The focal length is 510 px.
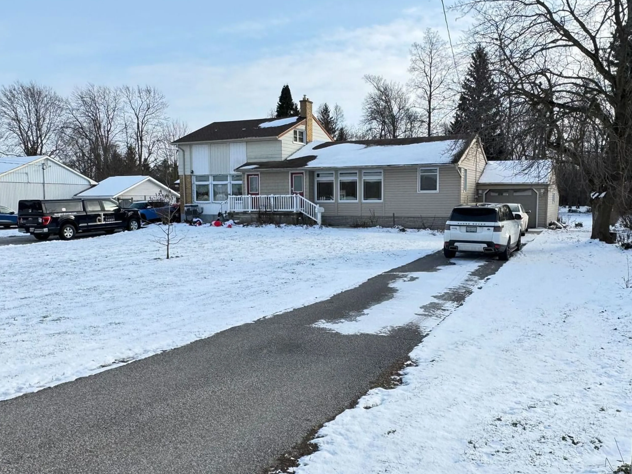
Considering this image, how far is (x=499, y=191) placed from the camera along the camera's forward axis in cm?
3037

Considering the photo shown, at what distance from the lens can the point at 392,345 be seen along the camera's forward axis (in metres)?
6.66

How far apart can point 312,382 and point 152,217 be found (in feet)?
90.7

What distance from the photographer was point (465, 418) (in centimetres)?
419

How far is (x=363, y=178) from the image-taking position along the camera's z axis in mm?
28326

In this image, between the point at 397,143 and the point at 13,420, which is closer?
the point at 13,420

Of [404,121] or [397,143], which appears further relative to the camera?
[404,121]

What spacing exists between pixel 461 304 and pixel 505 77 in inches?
425

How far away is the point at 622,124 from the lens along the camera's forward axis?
16.4m

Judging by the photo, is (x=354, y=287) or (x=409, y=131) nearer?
(x=354, y=287)

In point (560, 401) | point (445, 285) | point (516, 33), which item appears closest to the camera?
point (560, 401)

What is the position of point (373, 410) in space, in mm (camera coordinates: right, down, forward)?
(517, 1541, 4484)

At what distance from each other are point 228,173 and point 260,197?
4.40m

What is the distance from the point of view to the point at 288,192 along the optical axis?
3061 cm

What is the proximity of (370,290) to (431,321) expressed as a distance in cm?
278

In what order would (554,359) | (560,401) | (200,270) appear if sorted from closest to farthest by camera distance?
(560,401)
(554,359)
(200,270)

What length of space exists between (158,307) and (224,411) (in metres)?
4.93

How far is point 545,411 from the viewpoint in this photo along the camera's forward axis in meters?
4.26

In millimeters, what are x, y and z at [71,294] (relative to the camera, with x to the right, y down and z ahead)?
(-4863, 1159, 10450)

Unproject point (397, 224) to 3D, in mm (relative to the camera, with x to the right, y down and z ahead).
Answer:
(4416, -662, 27344)

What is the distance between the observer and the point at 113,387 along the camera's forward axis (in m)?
5.23

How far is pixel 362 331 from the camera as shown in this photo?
7.35 m

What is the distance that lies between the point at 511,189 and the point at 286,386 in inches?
1102
